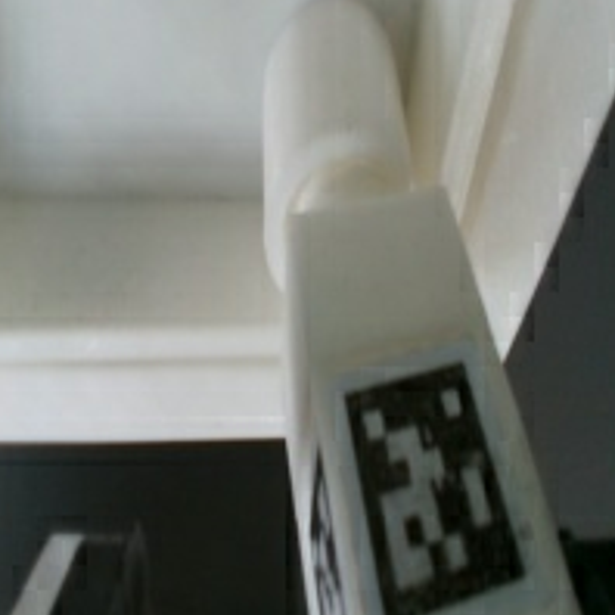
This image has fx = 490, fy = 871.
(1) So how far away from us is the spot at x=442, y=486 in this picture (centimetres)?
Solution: The spot at x=442, y=486 sits about 6.9 cm away.
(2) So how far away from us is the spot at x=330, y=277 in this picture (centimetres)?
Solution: The spot at x=330, y=277 sits about 8.1 cm away.
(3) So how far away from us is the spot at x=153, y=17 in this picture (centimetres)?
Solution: The spot at x=153, y=17 sits about 10.9 cm away.
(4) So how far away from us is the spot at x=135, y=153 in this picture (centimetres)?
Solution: The spot at x=135, y=153 sits about 12.2 cm away.
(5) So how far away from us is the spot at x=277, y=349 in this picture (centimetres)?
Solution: The spot at x=277, y=349 sits about 11.8 cm away.
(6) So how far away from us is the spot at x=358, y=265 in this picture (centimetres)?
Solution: The spot at x=358, y=265 sits about 8.2 cm away.
